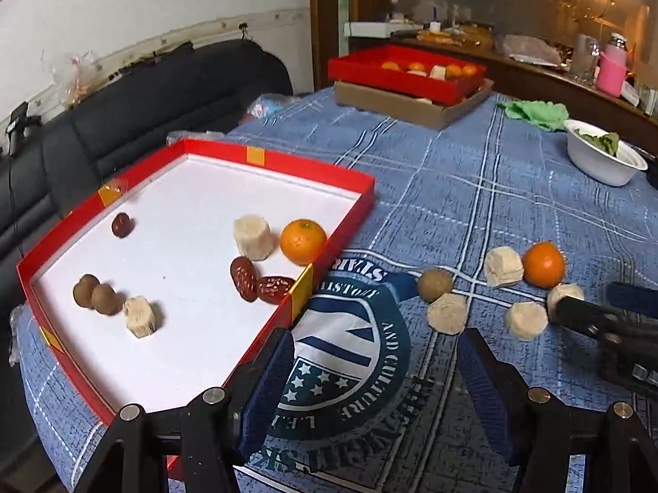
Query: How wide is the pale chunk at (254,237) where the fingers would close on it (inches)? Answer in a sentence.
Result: The real width of the pale chunk at (254,237) is roughly 1.1 inches.
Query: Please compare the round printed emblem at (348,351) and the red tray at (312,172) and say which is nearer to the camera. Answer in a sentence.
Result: Of the round printed emblem at (348,351) and the red tray at (312,172), the lower depth value goes to the round printed emblem.
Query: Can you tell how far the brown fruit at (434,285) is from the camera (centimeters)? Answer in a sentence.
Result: Looking through the camera, the brown fruit at (434,285) is about 18.9 centimeters away.
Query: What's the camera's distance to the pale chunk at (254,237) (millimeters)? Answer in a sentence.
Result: The camera is separated from the pale chunk at (254,237) by 197 millimeters.
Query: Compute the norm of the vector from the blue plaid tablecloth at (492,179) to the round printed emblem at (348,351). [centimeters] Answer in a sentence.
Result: The real-world distance between the blue plaid tablecloth at (492,179) and the round printed emblem at (348,351) is approximately 25.2 centimeters.
